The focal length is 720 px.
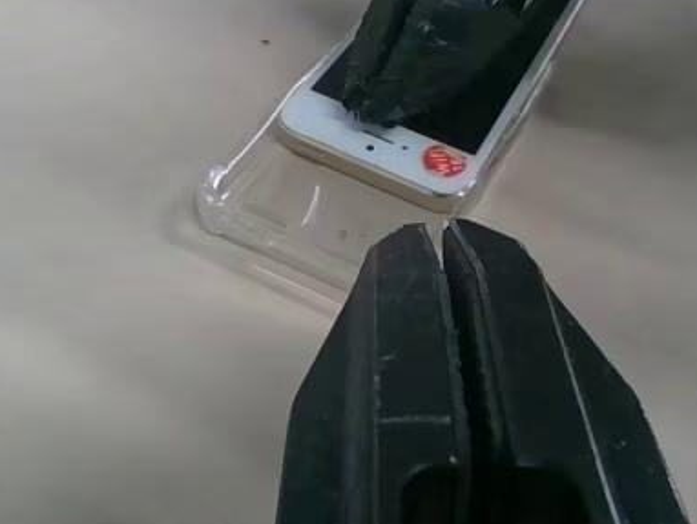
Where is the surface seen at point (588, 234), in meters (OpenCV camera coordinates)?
(0.055, -0.006, 0.165)

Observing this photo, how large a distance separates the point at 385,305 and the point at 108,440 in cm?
7.5

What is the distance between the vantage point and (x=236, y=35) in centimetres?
21.3

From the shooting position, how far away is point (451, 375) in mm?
66

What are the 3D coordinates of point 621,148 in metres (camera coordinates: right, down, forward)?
(0.071, -0.030, 0.184)

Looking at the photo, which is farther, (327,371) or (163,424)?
(163,424)

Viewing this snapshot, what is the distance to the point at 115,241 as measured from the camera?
0.159 m

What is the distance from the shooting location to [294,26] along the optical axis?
217mm

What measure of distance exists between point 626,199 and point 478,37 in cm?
5.3

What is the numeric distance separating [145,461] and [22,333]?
0.040m

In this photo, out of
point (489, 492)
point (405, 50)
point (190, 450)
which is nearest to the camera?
point (489, 492)

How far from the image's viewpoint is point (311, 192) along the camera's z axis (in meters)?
0.174

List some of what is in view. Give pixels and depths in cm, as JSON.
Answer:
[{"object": "case", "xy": [269, 214], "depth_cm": 16.9}, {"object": "phone", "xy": [420, 134], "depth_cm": 17.7}]

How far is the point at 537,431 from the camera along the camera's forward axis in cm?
6.1

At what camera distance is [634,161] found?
0.593 ft

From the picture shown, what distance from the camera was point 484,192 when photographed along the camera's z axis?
6.83 inches

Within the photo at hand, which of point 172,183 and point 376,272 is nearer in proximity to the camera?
point 376,272

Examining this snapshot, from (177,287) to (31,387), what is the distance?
3.4 centimetres
